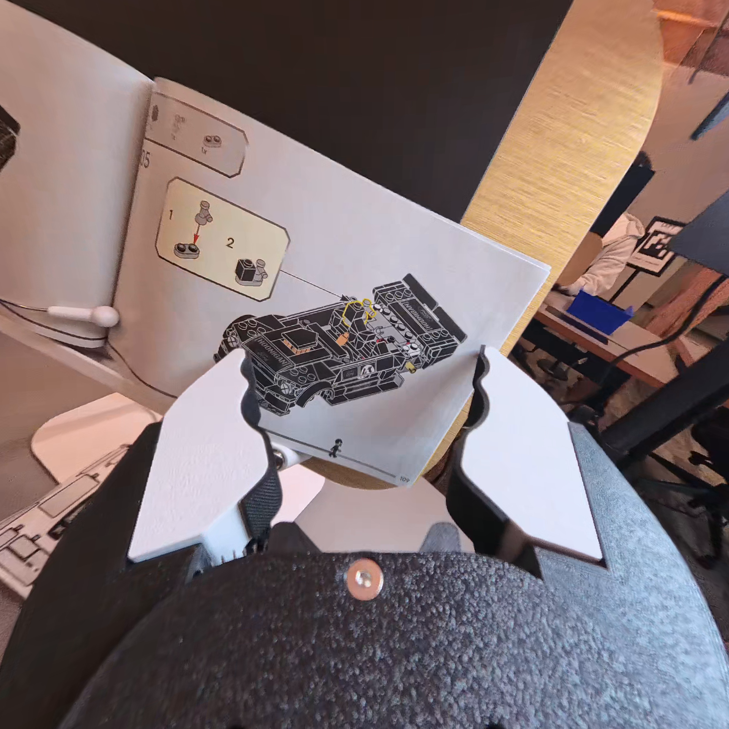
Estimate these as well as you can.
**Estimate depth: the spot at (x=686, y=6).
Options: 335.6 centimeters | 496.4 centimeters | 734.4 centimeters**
335.6 centimeters

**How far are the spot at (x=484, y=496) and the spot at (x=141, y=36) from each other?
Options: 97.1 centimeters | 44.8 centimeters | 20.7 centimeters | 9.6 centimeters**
20.7 centimeters

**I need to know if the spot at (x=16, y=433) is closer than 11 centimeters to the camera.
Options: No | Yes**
No

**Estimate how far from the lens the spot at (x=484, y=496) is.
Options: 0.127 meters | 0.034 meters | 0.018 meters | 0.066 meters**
0.066 meters

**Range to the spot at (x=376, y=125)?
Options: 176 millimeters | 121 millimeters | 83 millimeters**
121 millimeters

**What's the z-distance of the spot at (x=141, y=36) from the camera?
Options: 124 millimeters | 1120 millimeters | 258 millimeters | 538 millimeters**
124 millimeters

